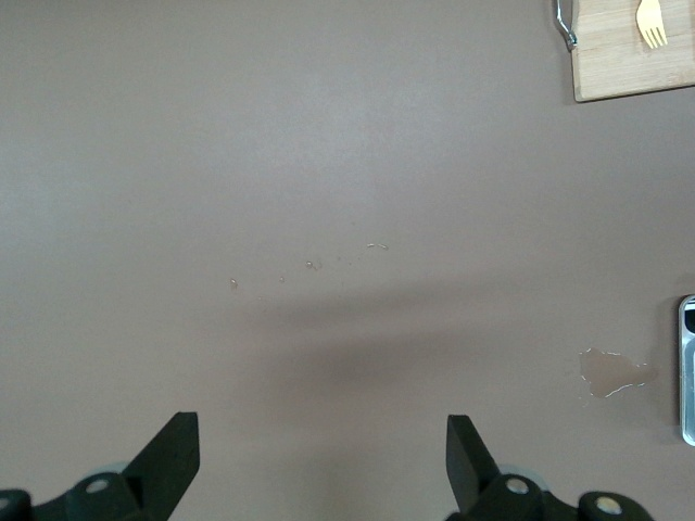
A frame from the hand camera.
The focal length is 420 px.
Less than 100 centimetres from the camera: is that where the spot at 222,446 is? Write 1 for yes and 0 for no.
1
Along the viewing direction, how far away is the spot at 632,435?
56.4 centimetres.
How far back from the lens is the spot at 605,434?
56.5 centimetres.
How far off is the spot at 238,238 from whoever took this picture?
54.3 centimetres.
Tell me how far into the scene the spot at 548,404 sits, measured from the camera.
56.2 centimetres.
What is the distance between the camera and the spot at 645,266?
53.0 centimetres.
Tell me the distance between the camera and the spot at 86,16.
50.8 centimetres.
